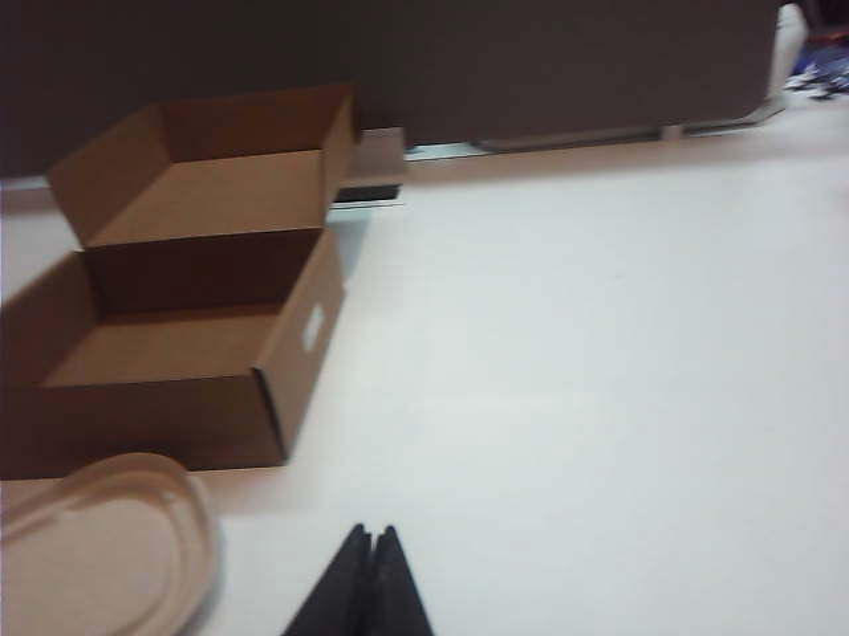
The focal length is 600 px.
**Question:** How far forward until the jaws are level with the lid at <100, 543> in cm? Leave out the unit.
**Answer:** 12.4

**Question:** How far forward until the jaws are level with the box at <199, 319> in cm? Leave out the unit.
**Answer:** 33.7

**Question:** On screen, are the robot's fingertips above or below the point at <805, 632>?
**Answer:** above

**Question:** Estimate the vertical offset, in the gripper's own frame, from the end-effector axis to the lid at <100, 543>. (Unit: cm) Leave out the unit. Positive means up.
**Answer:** -16.3

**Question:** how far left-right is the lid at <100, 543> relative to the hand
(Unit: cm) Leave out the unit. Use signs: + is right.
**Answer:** -15.2

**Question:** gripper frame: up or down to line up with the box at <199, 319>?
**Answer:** down

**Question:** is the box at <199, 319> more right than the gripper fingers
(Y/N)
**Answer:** N

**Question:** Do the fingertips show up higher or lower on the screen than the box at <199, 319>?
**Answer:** lower

